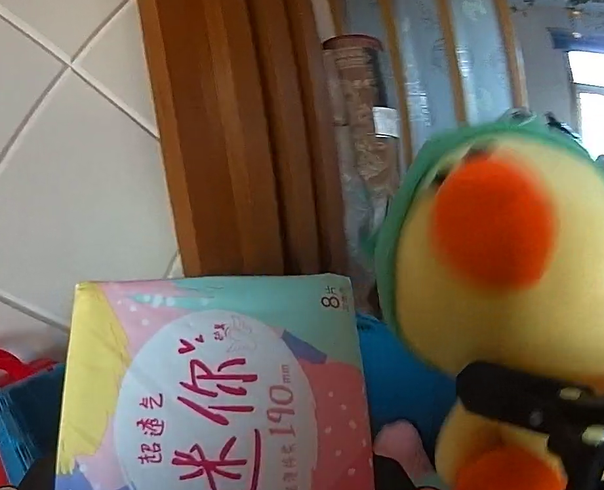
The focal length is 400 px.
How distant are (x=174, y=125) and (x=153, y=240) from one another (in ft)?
0.790

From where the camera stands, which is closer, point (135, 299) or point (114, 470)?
point (114, 470)

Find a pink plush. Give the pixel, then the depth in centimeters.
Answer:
(402,441), 40.1 centimeters

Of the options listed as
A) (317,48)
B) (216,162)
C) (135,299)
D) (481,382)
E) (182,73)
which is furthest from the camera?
(317,48)

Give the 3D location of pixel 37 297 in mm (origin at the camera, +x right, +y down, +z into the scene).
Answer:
(-446, 78, 576)

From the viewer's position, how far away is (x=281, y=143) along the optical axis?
0.865 metres

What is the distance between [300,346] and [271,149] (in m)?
0.816

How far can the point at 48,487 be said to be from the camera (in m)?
0.062

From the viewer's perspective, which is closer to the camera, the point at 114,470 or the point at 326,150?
the point at 114,470

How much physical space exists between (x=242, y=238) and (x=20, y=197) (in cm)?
44.5

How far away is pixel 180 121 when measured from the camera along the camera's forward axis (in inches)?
26.97

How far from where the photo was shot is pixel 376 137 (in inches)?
47.09

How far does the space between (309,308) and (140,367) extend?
0.043 m

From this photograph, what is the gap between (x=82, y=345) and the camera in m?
0.081

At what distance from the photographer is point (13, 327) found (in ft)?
1.759

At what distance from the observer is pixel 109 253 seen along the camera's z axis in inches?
27.38

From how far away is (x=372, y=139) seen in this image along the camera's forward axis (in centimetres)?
119.6

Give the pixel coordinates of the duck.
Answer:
(510, 277)

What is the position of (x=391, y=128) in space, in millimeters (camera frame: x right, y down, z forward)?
(293, -370, 1224)

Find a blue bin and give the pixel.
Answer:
(405, 356)
